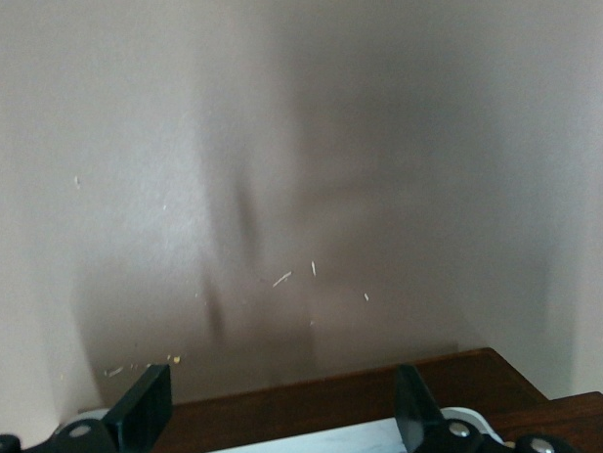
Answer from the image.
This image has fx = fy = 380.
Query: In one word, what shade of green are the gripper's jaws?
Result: Black
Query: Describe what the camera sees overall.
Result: Most of the view is a plain, greyish, slightly shiny surface with soft shadows and a few small pale marks or bits on it. Dark brown pieces that look like wood run along the lower part. Black gripper parts and something flat and white show at the bottom edge.
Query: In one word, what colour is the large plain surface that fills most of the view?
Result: Grey
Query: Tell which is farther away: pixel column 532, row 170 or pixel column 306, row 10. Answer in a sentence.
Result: Out of pixel column 532, row 170 and pixel column 306, row 10, the one further from the camera is pixel column 532, row 170.
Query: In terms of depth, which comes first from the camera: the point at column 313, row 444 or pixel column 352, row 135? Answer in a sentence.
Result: Between the point at column 313, row 444 and pixel column 352, row 135, the lens is nearest to the point at column 313, row 444.
